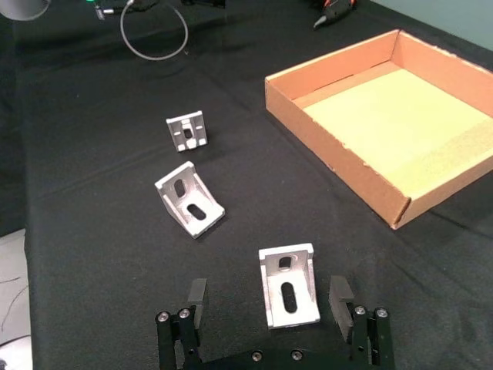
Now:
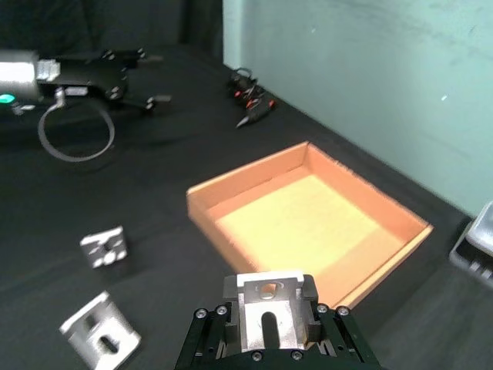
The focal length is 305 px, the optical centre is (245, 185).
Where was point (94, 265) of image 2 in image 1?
[179, 149]
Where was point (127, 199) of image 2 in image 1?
[205, 96]
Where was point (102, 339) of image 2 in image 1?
[189, 207]
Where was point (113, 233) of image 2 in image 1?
[194, 114]
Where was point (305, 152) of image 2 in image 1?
[396, 40]
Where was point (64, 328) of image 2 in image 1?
[158, 186]
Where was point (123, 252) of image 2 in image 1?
[204, 139]
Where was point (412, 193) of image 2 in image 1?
out of view
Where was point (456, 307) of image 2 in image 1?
out of view
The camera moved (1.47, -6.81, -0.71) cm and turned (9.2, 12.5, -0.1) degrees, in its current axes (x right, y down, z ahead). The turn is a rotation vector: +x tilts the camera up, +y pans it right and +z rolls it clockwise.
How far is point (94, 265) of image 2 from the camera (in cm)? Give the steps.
In image 1: (179, 149)
Lens distortion: small
Corrected for the turn = (179, 149) rotated by (-9.2, -12.5, 0.1) degrees = (105, 197)
Shift in y = 197 - 265 = -68 px
Pixels from centre = 197 - 185 = 12 px
Depth = (focal length × move down - pixels from centre × move ahead) / shift = (305 × (-6.81) - 12 × (-0.71)) / (-68) = (-2077.05 - (-8.52)) / (-68) = -2068.53 / (-68) = 30.4 cm
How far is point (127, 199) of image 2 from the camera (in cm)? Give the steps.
In image 1: (205, 96)
Lens distortion: small
Corrected for the turn = (205, 96) rotated by (-9.2, -12.5, 0.1) degrees = (137, 144)
Shift in y = 144 - 199 = -55 px
Pixels from centre = 144 - 185 = -41 px
Depth = (focal length × move down - pixels from centre × move ahead) / shift = (305 × (-6.81) - (-41) × (-0.71)) / (-55) = (-2077.05 - 29.11) / (-55) = -2106.16 / (-55) = 38.3 cm
